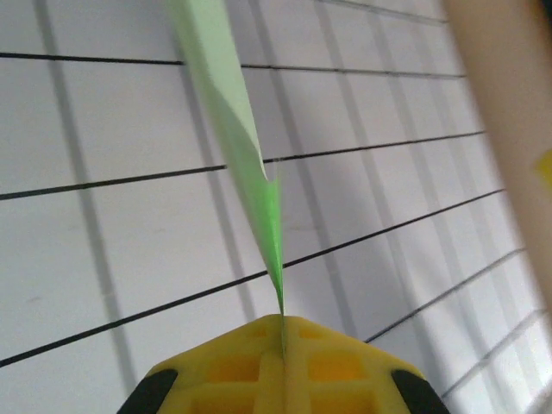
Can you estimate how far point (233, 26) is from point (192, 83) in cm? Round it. about 9 cm
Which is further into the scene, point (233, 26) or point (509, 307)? point (509, 307)
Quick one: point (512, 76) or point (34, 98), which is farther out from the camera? point (512, 76)
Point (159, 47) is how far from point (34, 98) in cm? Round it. about 11 cm
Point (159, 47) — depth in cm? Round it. about 30 cm
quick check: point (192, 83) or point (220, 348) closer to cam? point (220, 348)
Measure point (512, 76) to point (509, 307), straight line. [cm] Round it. about 38 cm
